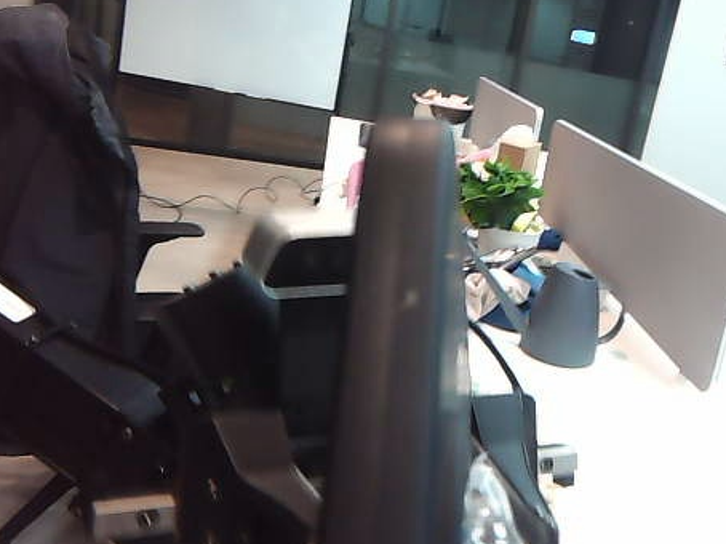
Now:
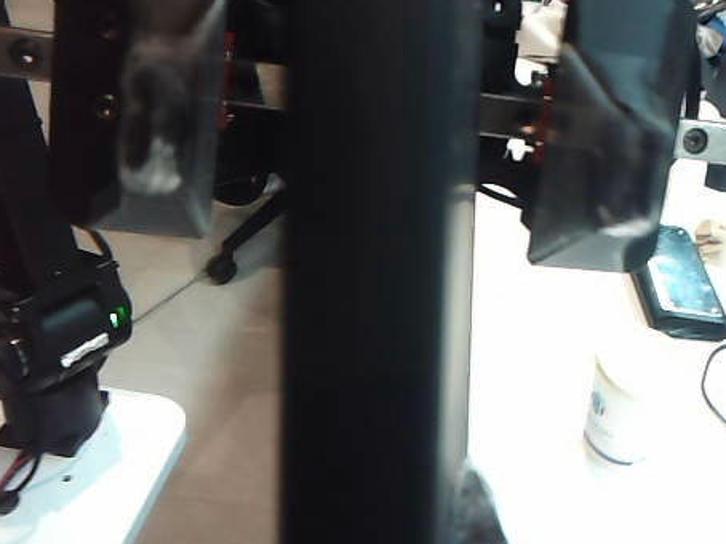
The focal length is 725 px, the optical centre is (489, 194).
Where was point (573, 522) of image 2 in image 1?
out of view
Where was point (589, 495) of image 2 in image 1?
out of view
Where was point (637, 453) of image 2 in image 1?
out of view
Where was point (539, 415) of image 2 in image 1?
out of view
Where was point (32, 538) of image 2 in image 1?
out of view
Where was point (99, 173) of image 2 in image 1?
moved
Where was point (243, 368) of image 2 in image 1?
out of view
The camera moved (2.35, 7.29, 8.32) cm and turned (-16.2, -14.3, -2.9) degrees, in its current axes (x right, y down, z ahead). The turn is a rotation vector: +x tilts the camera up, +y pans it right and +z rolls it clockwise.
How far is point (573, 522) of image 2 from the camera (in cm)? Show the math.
Match in image 1: out of view, so can't triangulate
Estimated depth: about 53.0 cm
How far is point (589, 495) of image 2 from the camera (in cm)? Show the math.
Match in image 1: out of view, so can't triangulate
Estimated depth: about 55.2 cm
